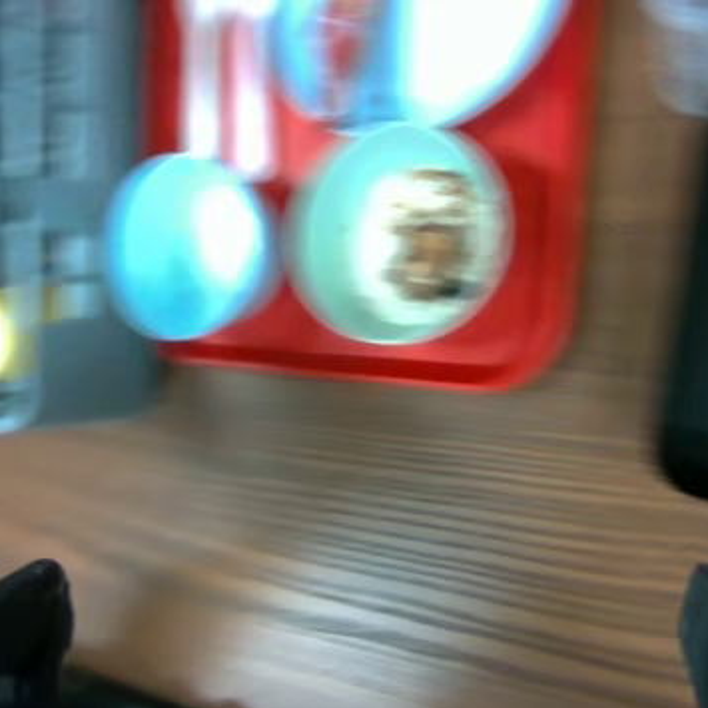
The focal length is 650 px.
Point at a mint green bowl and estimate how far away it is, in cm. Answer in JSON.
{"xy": [338, 260], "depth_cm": 39.4}
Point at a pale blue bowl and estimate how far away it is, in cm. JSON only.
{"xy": [192, 258], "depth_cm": 46.6}
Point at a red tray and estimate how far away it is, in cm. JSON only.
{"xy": [533, 130], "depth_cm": 36.0}
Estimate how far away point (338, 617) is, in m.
0.43
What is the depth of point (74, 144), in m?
0.43
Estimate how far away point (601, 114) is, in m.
0.35
